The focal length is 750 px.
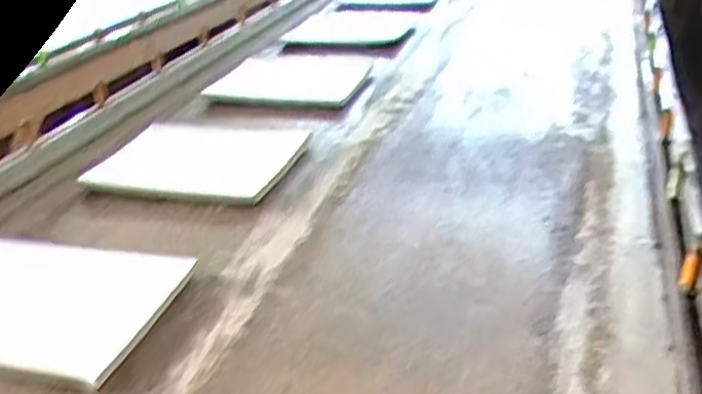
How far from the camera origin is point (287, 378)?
0.66m

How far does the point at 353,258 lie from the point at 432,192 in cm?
19.6

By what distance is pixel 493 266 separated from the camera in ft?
2.60

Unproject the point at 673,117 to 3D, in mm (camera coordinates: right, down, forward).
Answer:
(469, -115, 1085)

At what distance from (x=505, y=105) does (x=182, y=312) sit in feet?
2.38

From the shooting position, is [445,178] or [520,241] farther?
[445,178]

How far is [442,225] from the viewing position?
34.95 inches

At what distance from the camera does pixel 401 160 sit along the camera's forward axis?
110.0cm

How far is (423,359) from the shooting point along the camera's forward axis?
2.174ft

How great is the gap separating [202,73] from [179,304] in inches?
32.42

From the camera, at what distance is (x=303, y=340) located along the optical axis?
70.7 centimetres

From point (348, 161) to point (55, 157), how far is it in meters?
0.42

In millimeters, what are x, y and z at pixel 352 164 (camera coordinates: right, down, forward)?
(2, -46, 1061)

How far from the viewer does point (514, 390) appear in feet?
2.03

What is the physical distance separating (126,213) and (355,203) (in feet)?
0.98

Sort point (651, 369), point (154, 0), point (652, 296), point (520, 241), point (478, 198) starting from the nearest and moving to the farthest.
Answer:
point (651, 369) → point (652, 296) → point (520, 241) → point (478, 198) → point (154, 0)

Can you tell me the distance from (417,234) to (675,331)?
1.000 ft

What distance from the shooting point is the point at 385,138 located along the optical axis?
1168 mm

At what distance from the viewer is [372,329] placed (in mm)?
710

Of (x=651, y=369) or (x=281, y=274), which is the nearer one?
(x=651, y=369)

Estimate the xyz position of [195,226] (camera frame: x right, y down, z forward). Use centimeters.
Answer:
(-19.3, 3.6, 92.8)

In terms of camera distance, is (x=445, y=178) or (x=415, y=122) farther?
(x=415, y=122)

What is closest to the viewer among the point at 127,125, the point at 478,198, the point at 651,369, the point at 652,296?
the point at 651,369
